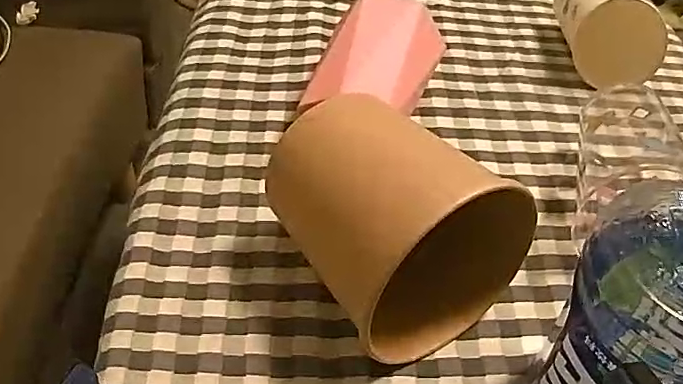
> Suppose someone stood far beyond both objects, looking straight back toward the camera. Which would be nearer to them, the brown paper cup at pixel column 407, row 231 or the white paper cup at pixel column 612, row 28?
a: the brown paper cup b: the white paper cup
b
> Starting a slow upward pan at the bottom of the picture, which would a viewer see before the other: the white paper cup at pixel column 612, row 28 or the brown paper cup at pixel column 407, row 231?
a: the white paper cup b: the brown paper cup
b
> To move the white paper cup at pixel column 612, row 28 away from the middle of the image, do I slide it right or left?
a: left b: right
b
